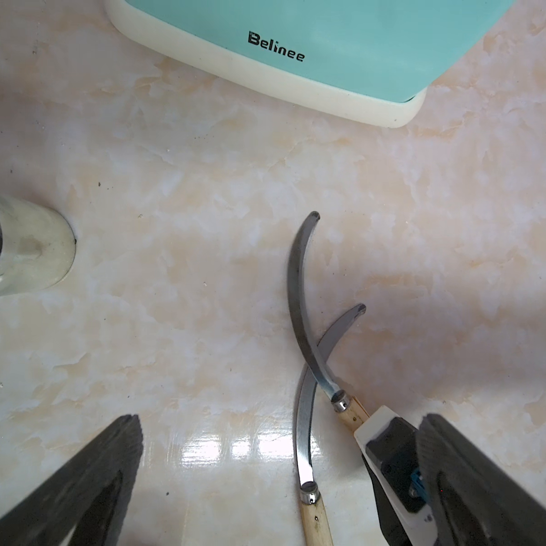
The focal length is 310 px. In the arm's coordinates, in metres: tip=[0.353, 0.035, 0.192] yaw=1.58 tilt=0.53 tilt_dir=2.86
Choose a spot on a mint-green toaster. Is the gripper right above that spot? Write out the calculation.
Mint-green toaster: pixel (352, 59)
Going straight down, the gripper lands at: (242, 330)
Error right in the image ≈ 0.075 m
Error up in the image ≈ 0.191 m
Image right, in the arm's axes = (cos(yaw), sin(yaw)) = (cos(1.58), sin(1.58)) = (-0.009, 1.000)
Image up, in the arm's axes = (-sin(yaw), cos(yaw)) = (-1.000, -0.009)
Move = error right * image right + error up * image up = 0.075 * (-0.009, 1.000) + 0.191 * (-1.000, -0.009) = (-0.192, 0.073) m
New position = tip + move = (0.353, 0.035) + (-0.192, 0.073) = (0.161, 0.108) m
Distance to move = sqrt((-0.192)^2 + 0.073^2) = 0.205 m
Lined up (within 0.02 m)? 0.205 >= 0.02, so no
